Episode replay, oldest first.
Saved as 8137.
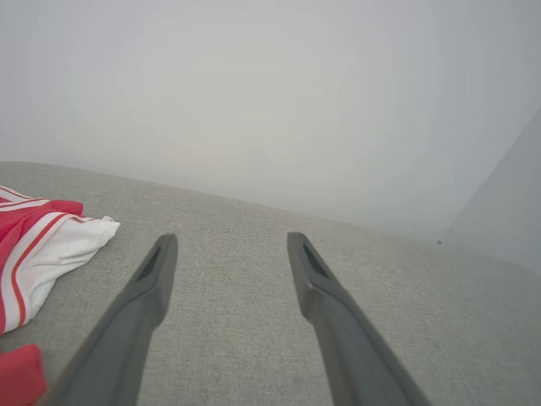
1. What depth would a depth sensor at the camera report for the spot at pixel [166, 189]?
Approximately 414 millimetres.
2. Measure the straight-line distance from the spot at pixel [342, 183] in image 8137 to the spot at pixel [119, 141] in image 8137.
Approximately 486 millimetres.
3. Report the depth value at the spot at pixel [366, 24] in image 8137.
Approximately 483 millimetres.
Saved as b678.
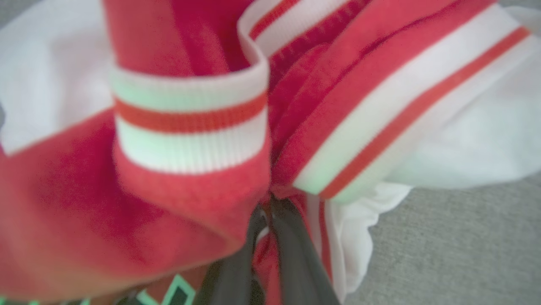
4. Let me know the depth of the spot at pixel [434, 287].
Approximately 87 millimetres.
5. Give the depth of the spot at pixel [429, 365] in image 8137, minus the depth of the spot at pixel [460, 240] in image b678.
189 millimetres.
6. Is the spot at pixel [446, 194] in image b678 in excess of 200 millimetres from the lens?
No.
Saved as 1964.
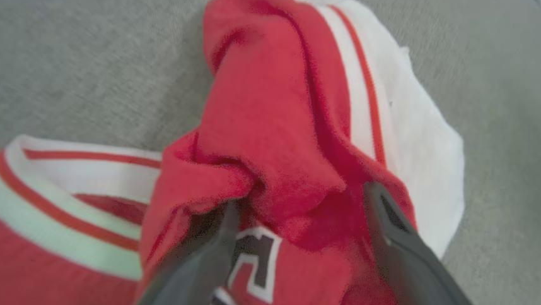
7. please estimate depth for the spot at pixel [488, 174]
Approximately 192 millimetres.
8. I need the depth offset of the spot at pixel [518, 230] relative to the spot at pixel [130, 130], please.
Approximately 54 millimetres.
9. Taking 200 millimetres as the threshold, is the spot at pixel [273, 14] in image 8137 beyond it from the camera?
Yes.
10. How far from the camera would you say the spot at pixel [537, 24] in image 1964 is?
Approximately 289 millimetres.
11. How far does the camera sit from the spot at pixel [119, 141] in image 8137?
Approximately 515 millimetres.
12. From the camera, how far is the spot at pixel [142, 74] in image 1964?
Approximately 146 millimetres.
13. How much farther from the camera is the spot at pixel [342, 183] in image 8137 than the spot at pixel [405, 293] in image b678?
561 millimetres.
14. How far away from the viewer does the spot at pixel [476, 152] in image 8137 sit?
Approximately 668 millimetres.
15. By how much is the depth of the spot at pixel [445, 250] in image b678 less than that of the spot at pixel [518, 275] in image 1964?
91 millimetres.
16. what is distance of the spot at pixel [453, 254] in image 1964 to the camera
Approximately 163 millimetres.
